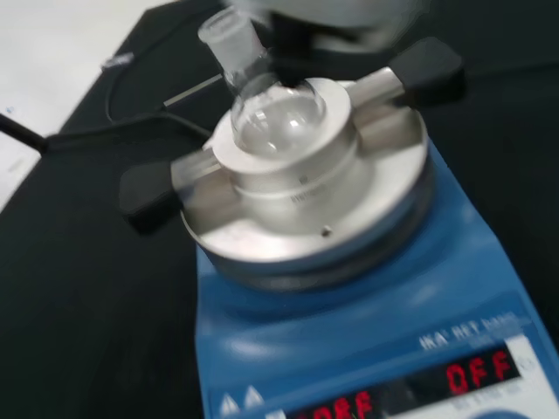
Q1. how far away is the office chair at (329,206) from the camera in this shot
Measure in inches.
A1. Office chair not visible.

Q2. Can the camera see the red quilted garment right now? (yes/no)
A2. No.

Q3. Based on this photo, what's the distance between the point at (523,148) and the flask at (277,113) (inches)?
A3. 7.6

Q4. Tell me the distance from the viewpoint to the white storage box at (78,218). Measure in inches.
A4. Not in view.

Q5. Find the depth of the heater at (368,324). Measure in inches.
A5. 10.6

